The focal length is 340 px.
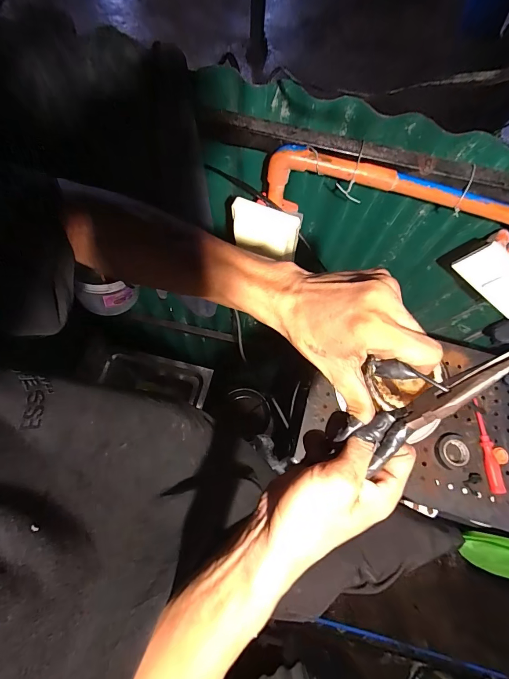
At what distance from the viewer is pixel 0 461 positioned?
20.9 centimetres

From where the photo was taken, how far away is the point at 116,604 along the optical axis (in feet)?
0.798

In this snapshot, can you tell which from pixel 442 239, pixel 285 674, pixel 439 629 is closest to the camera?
pixel 442 239

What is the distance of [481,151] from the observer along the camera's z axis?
0.404 m

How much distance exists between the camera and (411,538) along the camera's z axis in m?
0.449

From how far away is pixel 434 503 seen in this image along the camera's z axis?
59.0cm

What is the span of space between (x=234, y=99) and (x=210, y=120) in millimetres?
39

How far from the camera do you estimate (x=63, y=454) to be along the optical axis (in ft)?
0.887

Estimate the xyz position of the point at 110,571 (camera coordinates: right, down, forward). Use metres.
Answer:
(-0.109, 0.176, 0.258)

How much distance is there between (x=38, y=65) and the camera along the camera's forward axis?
0.404 metres

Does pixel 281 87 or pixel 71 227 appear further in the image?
pixel 281 87

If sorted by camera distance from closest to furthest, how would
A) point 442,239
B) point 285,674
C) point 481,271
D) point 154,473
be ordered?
point 154,473 < point 481,271 < point 442,239 < point 285,674

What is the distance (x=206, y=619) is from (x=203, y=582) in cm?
2.1

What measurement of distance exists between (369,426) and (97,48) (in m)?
0.501

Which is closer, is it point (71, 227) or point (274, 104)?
point (71, 227)

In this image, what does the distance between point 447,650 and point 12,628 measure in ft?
7.981

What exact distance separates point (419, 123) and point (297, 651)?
203.3 cm

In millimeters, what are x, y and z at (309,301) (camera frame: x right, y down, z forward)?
(39, -27, 241)

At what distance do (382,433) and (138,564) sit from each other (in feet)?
0.755

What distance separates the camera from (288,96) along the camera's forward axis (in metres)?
0.401

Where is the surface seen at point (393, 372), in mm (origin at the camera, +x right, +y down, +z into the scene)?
(95, 22, 233)

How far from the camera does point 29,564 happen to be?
187 millimetres

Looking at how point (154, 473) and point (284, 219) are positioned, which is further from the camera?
point (284, 219)
